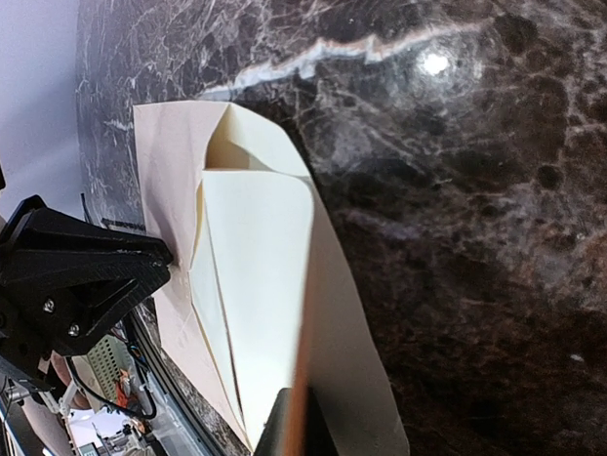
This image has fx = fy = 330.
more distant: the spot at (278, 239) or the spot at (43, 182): spot at (43, 182)
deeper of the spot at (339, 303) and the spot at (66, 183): spot at (66, 183)
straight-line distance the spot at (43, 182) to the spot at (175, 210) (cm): 47.6
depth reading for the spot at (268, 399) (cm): 11.0
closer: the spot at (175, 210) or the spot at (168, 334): spot at (175, 210)
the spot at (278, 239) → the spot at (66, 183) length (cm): 53.8
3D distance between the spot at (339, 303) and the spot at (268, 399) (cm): 6.2
